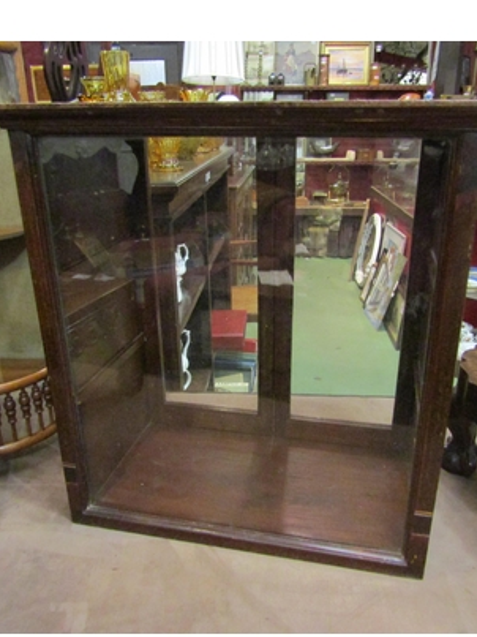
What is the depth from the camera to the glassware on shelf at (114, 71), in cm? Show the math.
Edge pixels: (112, 48), (118, 102)
True span across the view ≈ 11.0 cm
Span in the image = sqrt((118 - 112)^2 + (102 - 48)^2) = 54 px
Focal length ≈ 520 px
Distance = focal length * true span / span in the image = 520 * 11.0 / 54 = 105.9 cm
